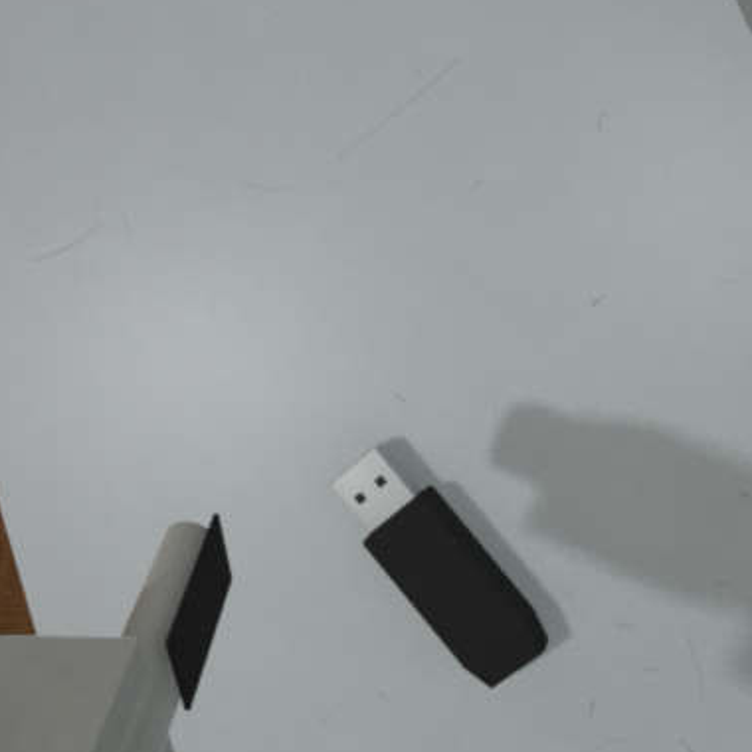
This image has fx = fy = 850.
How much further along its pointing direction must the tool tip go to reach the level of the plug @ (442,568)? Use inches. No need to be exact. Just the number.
1
